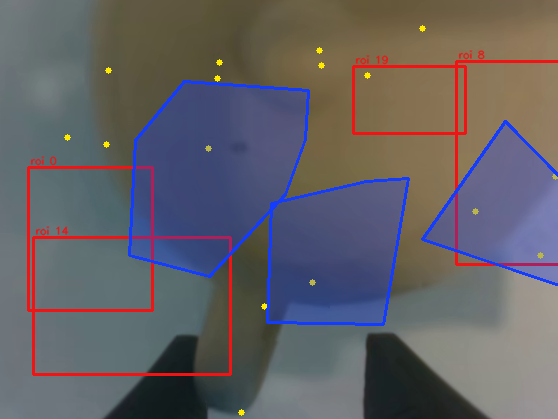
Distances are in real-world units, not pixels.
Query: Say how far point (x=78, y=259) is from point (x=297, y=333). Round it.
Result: around 3 inches
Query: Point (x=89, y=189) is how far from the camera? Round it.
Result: around 7 inches
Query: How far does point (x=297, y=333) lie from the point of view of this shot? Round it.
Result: around 7 inches
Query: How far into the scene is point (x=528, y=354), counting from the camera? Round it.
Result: around 7 inches
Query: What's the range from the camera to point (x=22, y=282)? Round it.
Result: around 8 inches
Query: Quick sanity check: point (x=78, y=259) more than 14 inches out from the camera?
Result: no
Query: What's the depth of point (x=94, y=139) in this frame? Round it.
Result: around 7 inches
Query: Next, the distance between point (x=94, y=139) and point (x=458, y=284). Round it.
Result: around 5 inches
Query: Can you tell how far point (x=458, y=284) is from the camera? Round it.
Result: around 7 inches
